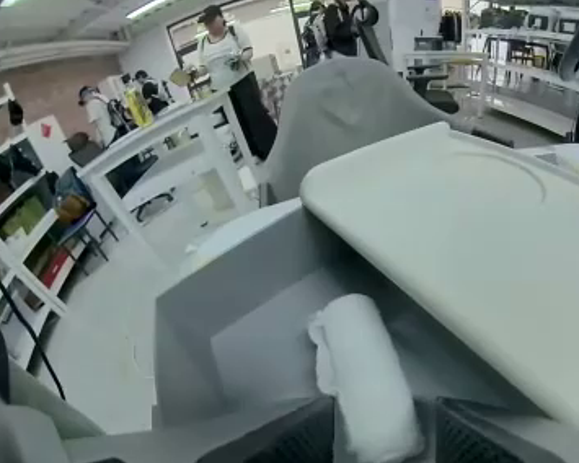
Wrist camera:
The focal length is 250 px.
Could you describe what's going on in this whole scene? The view looks down past a gripper at a white roll resting near an open grey compartment beside a pale tabletop. Behind it is a bright workroom with white tables, shelves and seating. Several people wearing caps are standing or working in the background.
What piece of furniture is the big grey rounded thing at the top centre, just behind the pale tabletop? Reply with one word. Chair
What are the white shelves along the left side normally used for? Storing and displaying items
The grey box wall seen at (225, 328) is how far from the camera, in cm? 19.0
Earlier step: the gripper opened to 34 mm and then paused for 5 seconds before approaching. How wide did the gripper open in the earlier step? 34 mm
